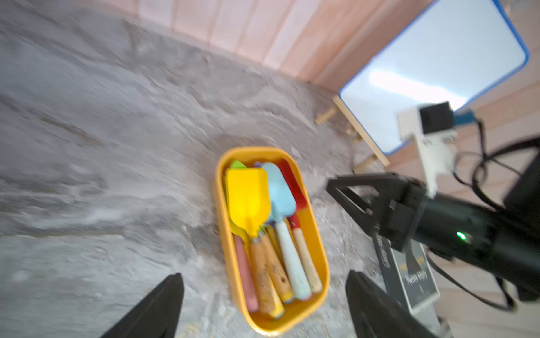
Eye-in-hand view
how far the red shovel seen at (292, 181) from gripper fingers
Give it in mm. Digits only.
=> 249
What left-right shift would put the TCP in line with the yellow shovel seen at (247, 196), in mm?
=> left by 27
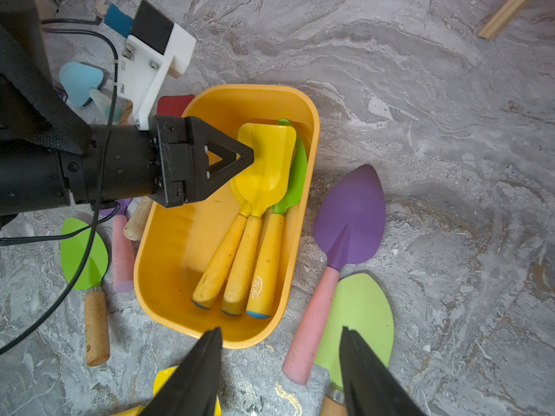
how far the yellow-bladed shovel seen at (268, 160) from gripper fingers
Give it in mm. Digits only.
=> 217
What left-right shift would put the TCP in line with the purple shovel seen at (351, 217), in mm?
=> right by 74
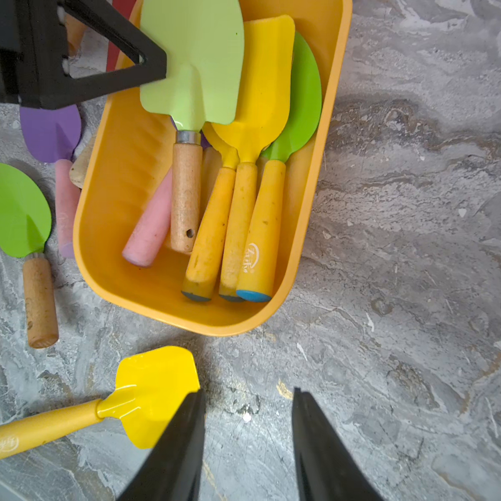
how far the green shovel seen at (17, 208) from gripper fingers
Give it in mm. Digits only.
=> 339
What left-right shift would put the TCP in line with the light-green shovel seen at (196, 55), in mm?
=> left by 41
